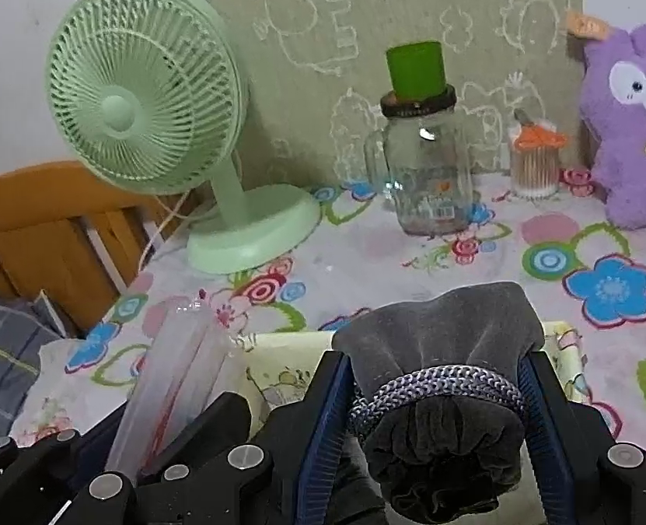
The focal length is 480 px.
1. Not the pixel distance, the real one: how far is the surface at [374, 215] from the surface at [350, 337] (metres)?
0.43 m
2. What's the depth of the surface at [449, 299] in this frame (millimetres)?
118 mm
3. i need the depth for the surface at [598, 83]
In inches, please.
15 in
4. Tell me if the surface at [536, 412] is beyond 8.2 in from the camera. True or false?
False
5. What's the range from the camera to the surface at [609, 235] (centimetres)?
39 cm
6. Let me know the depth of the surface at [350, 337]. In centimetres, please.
12 cm
